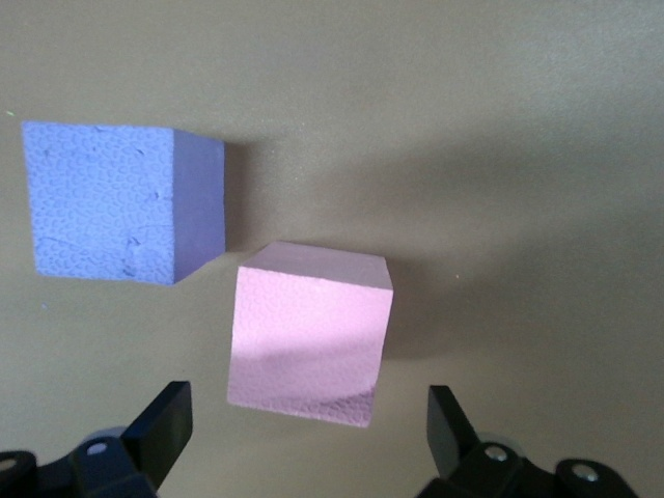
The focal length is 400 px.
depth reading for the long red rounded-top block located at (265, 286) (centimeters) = not in frame
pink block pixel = (310, 333)
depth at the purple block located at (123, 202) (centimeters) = 15.4
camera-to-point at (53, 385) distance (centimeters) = 24.5
